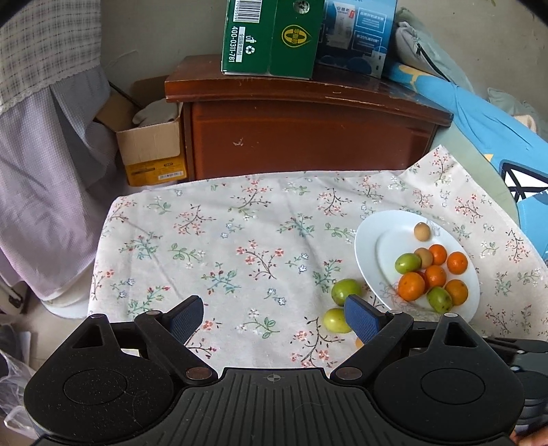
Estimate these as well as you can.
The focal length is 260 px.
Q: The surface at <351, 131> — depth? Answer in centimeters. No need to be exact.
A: 37 cm.
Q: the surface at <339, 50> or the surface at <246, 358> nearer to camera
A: The surface at <246, 358>.
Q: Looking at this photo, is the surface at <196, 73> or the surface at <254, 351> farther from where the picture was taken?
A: The surface at <196, 73>.
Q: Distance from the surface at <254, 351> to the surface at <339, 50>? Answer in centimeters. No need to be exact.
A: 60 cm.
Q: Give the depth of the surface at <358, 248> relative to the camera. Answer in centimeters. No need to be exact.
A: 31 cm.
